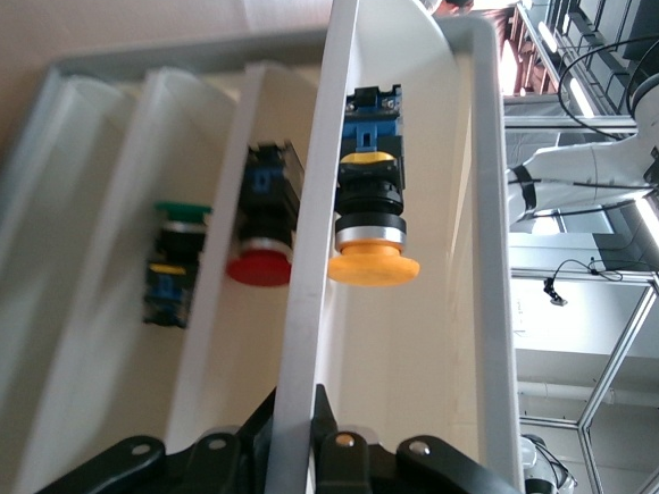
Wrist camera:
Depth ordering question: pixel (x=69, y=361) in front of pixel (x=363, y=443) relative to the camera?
No
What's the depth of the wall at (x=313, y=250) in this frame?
I'd estimate 14.1 centimetres.
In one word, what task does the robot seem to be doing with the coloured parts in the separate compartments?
Sorting
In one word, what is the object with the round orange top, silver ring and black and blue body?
Button
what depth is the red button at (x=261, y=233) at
Its depth is about 23.5 centimetres.
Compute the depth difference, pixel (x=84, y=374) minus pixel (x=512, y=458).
Around 6.4 centimetres deeper.
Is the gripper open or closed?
The gripper looks nearly closed, with its two black fingertips close together.
